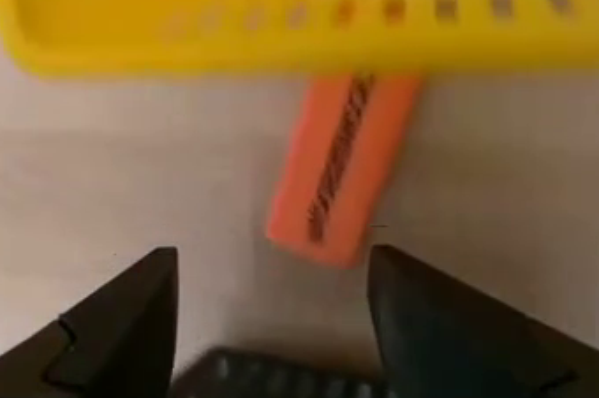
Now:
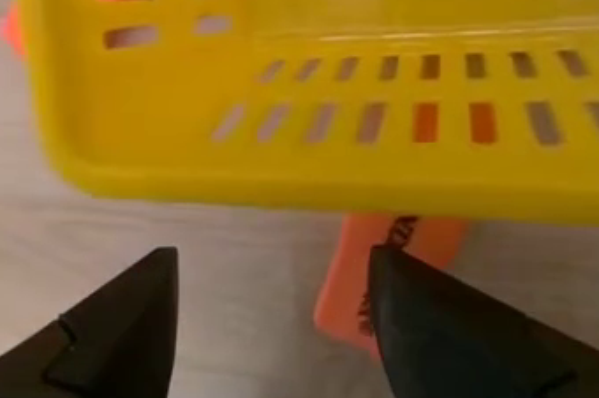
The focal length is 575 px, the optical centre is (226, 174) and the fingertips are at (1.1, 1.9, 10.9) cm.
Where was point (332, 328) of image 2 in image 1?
[283, 239]
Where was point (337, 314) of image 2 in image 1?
[287, 224]
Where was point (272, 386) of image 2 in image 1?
[232, 305]
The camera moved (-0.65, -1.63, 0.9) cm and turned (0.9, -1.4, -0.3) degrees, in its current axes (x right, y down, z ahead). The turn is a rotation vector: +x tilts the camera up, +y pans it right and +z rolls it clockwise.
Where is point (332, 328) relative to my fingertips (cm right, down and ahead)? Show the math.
Same point in image 1: (283, 239)
Lens distortion: small
Corrected for the turn = (283, 239) rotated by (-0.9, 1.4, 0.3) degrees = (297, 249)
Shift in y = 249 - 328 = -79 px
Pixels from centre = 249 - 174 = 75 px
Depth = (focal length * move down - pixels from centre * move ahead) / shift = (575 * (-1.63) - 75 * 0.9) / (-79) = (-937.25 - 67.5) / (-79) = -1004.75 / (-79) = 12.7 cm
Right of the camera = (x - centre x) * depth / focal length = (332 - 226) * 12.7 / 575 = 2.3 cm
Down from the camera = (y - centre y) * depth / focal length = (328 - 174) * 12.7 / 575 = 3.4 cm
From the fingertips = (right, down, depth) - fingertips = (2.3, 3.4, 12.7) - (1.1, 1.9, 10.9) = (1.2, 1.5, 1.8) cm
Between the fingers? no
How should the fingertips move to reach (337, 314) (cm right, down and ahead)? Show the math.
Same point in image 1: (287, 224)
Lens distortion: small
Corrected for the turn = (287, 224) rotated by (-0.9, 1.4, 0.3) degrees = (301, 234)
Shift in y = 234 - 314 = -80 px
Pixels from centre = 234 - 174 = 60 px
Depth = (focal length * move down - pixels from centre * move ahead) / shift = (575 * (-1.63) - 60 * 0.9) / (-80) = (-937.25 - 54) / (-80) = -991.25 / (-80) = 12.4 cm
Right of the camera = (x - centre x) * depth / focal length = (337 - 226) * 12.4 / 575 = 2.4 cm
Down from the camera = (y - centre y) * depth / focal length = (314 - 174) * 12.4 / 575 = 3.0 cm
From the fingertips = (right, down, depth) - fingertips = (2.4, 3.0, 12.4) - (1.1, 1.9, 10.9) = (1.3, 1.1, 1.5) cm
Between the fingers? maybe
